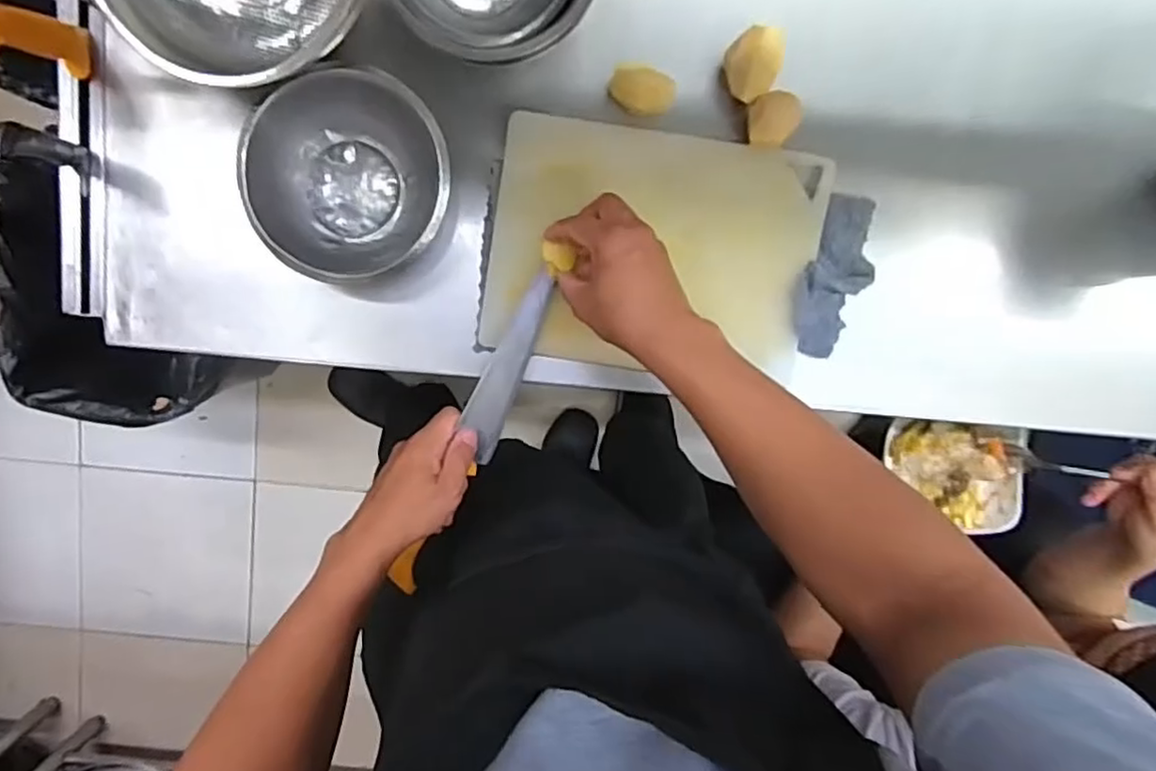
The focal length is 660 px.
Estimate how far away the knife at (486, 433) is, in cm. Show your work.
Edge pixels: (551, 269), (405, 591)
Real span across the view ≈ 32.6 cm
Apparent span = √((551 - 405)² + (591 - 269)²) = 354 px
Distance = focal length · real span / apparent span = 660 · 32.6 / 354 = 60.8 cm
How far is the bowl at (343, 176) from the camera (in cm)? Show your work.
Edge pixels: (343, 66), (343, 284)
Real span across the view ≈ 18.9 cm
Apparent span = 284 - 66 = 218 px
Distance = focal length · real span / apparent span = 660 · 18.9 / 218 = 57.2 cm
